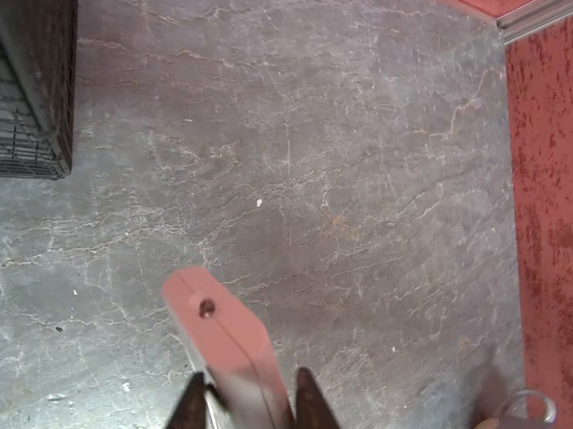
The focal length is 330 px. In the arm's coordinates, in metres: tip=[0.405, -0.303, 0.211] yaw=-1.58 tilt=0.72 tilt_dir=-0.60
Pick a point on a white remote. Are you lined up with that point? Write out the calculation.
White remote: at (231, 350)
Going straight down, the gripper lands at: (248, 391)
Gap right in the image: about -0.010 m
Gap up in the image: about 0.015 m
Image right, in the arm's axes = (cos(yaw), sin(yaw)) = (cos(-1.58), sin(-1.58)) = (-0.009, -1.000)
Image up, in the arm's axes = (-sin(yaw), cos(yaw)) = (1.000, -0.009)
Move = gap right * image right + gap up * image up = -0.010 * (-0.009, -1.000) + 0.015 * (1.000, -0.009) = (0.015, 0.010) m
Target = tip + move = (0.405, -0.303) + (0.015, 0.010) = (0.420, -0.293) m
Distance to move = sqrt(0.015^2 + 0.010^2) = 0.018 m
Lined up (within 0.02 m)? 0.018 < 0.02, so yes
